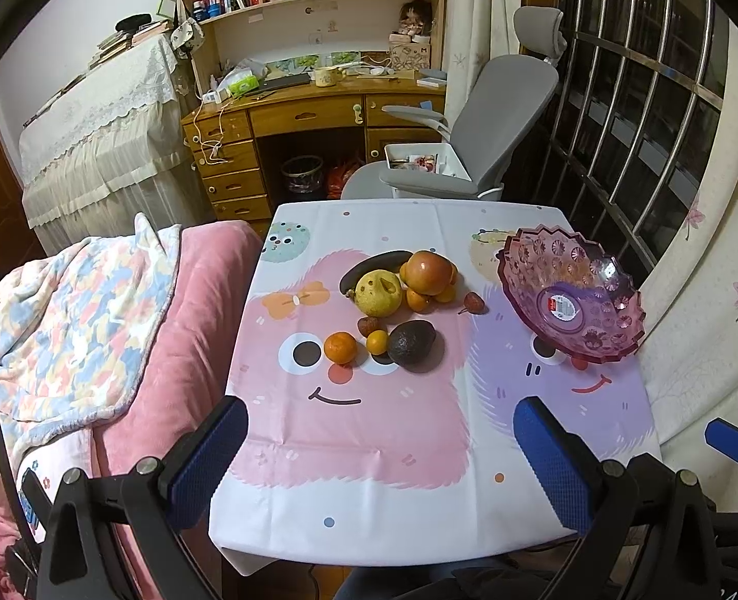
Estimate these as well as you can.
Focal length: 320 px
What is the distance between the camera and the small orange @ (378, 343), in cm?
42.2 cm
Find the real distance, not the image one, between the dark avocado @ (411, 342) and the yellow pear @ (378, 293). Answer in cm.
8.3 cm
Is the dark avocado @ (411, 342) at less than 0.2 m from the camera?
no
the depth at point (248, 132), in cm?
118.3 cm
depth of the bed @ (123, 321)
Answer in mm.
644 mm
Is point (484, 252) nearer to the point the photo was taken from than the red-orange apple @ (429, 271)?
no
